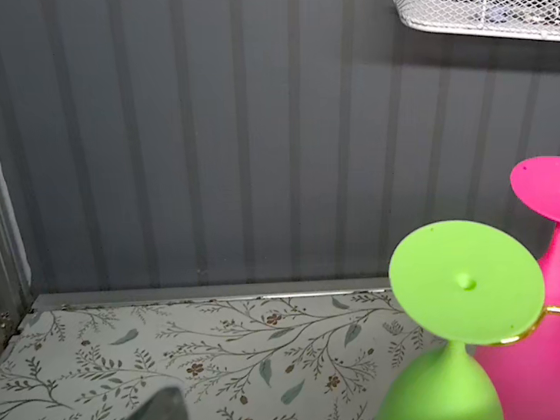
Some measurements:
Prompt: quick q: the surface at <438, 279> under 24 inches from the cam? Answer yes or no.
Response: Yes

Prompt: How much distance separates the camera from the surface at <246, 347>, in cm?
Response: About 63.6 centimetres

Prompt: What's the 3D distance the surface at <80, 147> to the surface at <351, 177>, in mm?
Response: About 295 millimetres

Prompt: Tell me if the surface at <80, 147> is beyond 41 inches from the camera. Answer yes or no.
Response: No

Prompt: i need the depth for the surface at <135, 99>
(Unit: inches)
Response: About 24.2 inches

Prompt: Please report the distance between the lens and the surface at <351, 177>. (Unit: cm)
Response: About 64.6 centimetres

